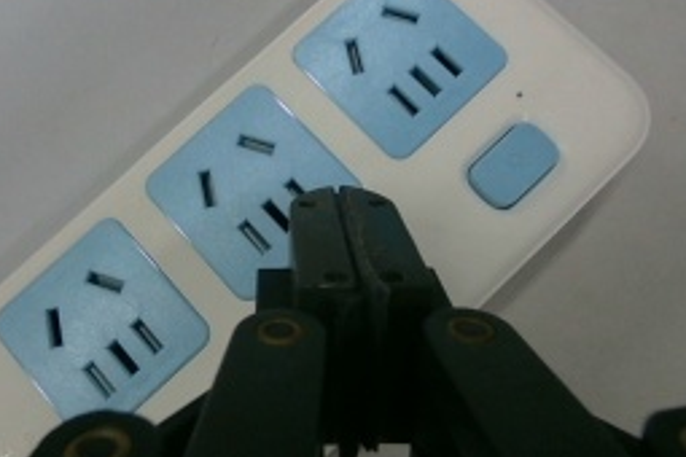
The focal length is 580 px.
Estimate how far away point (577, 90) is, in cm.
12.3
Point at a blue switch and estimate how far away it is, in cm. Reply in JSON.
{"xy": [517, 162], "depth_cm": 12.0}
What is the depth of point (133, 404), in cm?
11.6
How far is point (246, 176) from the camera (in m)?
0.123
